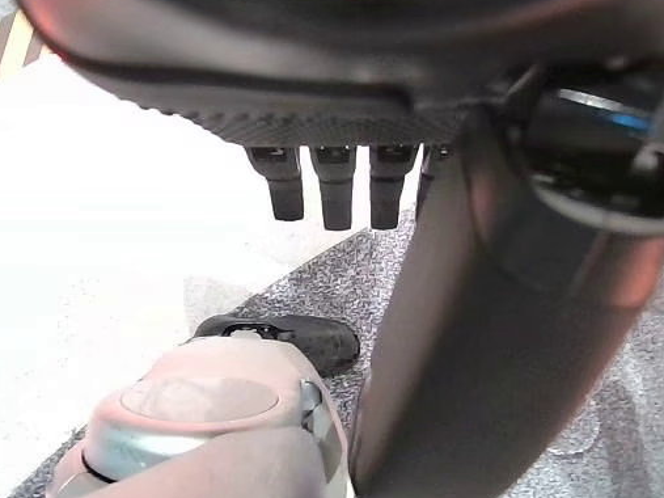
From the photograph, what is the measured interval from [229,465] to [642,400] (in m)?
0.62

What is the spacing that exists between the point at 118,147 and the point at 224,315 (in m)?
0.26

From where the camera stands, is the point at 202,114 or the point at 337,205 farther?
the point at 337,205

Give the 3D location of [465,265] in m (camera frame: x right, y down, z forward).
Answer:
(0.022, 0.003, 0.065)

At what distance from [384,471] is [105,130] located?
57.9 cm

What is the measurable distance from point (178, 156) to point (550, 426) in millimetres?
544

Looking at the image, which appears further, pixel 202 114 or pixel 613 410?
pixel 613 410

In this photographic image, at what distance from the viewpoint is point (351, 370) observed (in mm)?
508

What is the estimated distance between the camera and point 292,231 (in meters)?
0.53

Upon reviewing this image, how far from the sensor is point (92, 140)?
1.751ft

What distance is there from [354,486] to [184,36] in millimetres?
107

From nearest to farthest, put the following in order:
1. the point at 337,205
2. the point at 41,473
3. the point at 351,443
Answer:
the point at 351,443, the point at 337,205, the point at 41,473

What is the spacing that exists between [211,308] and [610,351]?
0.49 m

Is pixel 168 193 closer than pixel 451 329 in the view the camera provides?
No

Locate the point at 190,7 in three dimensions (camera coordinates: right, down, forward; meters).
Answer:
(-0.018, -0.031, 0.051)

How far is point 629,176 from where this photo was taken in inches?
2.13

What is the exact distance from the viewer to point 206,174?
1.752 ft

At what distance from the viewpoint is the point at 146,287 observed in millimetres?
506

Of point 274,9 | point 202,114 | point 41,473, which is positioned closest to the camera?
point 274,9

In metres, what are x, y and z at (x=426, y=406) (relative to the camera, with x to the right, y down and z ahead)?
(0.019, 0.032, 0.079)

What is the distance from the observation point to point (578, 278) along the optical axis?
2.20 inches

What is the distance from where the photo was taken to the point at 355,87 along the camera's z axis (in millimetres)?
59

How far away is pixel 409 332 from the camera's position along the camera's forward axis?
8.1 cm
